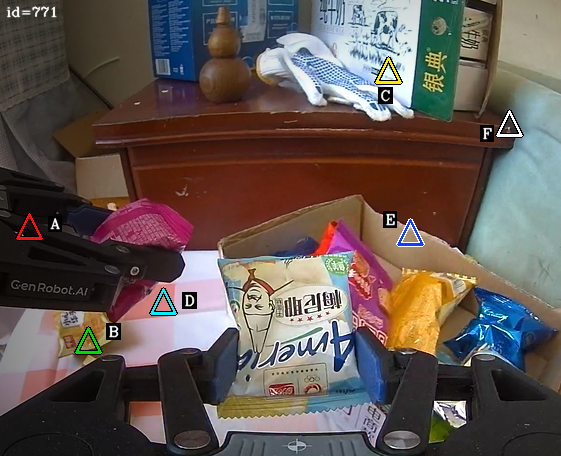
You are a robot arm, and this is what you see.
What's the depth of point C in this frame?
approximately 375mm
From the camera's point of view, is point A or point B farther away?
point B
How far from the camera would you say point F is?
approximately 348mm
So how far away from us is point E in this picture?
approximately 369mm
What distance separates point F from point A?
approximately 453mm
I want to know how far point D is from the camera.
approximately 361mm
